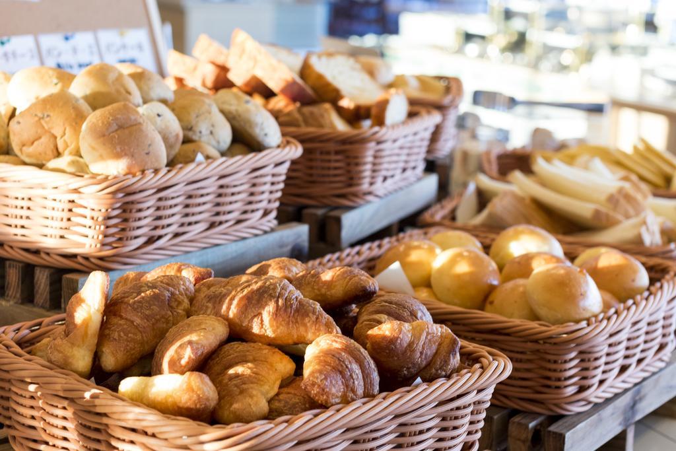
What's the range from the camera to the white bread in tray seen at column 263, row 70? Answer in a sentence. The z-distance from the camera to the white bread in tray seen at column 263, row 70 is 1.77m.
What's the range from the camera to the white label card seen at column 68, row 50? Answer in a sentence. The z-distance from the camera to the white label card seen at column 68, row 50 is 1.75m.
What's the range from the camera to the golden brown croissant seen at column 266, row 312? Answer in a sentence. The z-distance from the camera to the golden brown croissant seen at column 266, row 312 is 1.15m.
What's the range from the camera to the wicker basket seen at column 358, row 162? Answer in a sentence. The z-distance from the camera to the wicker basket seen at column 358, row 162 is 1.71m.
What's the range from the camera to the point at column 422, row 268? Answer in a sentence. The z-distance from the camera to the point at column 422, row 268 is 1.53m.
What's the range from the camera to the round bread roll seen at column 121, row 141? Answer in a sentence. The z-distance from the camera to the round bread roll seen at column 121, row 141 is 1.36m.
For this image, determine the depth of the point at column 208, row 49. Answer in a sentence. The camera depth at the point at column 208, row 49 is 1.85m.
Depth to the point at column 55, row 185, please. Answer in a sentence. The camera depth at the point at column 55, row 185 is 1.35m.
